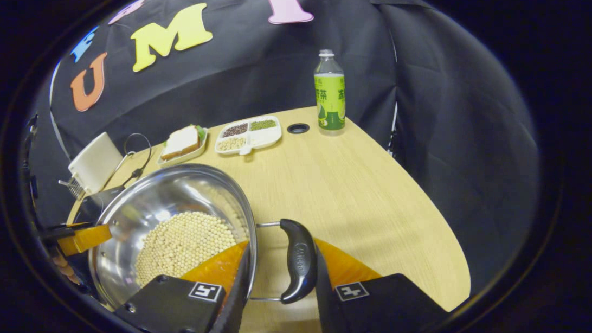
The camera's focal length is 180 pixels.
[INFO] the spot at pixel (x=352, y=237) z distance from camera: 182mm
[INFO] the spot at pixel (x=261, y=66) depth from viewpoint: 543mm
[INFO] measured depth of the spot at pixel (x=324, y=65): 286mm
[INFO] the spot at pixel (x=199, y=162) distance from lens: 367mm
[INFO] distance between the spot at pixel (x=342, y=103) and the spot at pixel (x=261, y=66): 410mm
[INFO] closest between the spot at pixel (x=310, y=180) and the spot at pixel (x=342, y=103): the spot at pixel (x=310, y=180)
